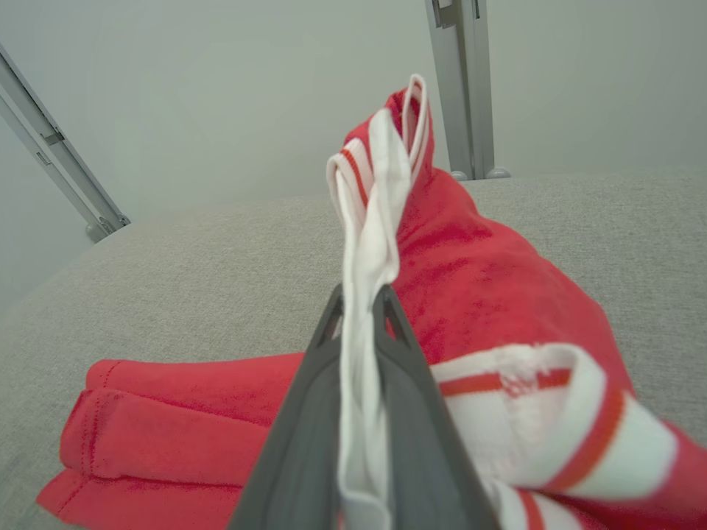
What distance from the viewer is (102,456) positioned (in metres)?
0.188

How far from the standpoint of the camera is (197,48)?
664 mm

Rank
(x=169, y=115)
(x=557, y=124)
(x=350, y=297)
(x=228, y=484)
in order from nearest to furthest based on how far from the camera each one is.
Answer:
(x=350, y=297), (x=228, y=484), (x=557, y=124), (x=169, y=115)

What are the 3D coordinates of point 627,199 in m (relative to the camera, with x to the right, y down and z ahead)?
(0.201, -0.048, 0.265)

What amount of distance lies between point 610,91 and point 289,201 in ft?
1.518

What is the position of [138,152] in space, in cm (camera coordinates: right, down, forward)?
(-53.1, -28.0, 88.3)

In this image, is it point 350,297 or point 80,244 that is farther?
point 80,244

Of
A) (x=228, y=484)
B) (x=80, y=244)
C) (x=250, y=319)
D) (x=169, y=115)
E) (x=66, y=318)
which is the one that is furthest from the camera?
(x=80, y=244)

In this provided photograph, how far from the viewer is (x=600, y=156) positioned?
21.53 inches

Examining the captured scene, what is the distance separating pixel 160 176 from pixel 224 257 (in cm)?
69.8

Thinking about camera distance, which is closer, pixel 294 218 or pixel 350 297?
pixel 350 297

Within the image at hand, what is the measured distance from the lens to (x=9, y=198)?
0.812 m

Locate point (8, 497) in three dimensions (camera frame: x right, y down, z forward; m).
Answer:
(-0.214, 0.145, 0.212)

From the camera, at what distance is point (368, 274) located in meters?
0.097

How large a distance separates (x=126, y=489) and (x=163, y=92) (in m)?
0.793

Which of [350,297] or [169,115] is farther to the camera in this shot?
[169,115]

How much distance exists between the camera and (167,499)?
0.561 feet

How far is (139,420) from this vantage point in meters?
0.190

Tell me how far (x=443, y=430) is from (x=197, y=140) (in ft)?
2.893

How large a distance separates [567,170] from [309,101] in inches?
17.76

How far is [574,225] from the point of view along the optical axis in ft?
0.824

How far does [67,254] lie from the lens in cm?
93.7

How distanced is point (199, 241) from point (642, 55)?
1.967 ft
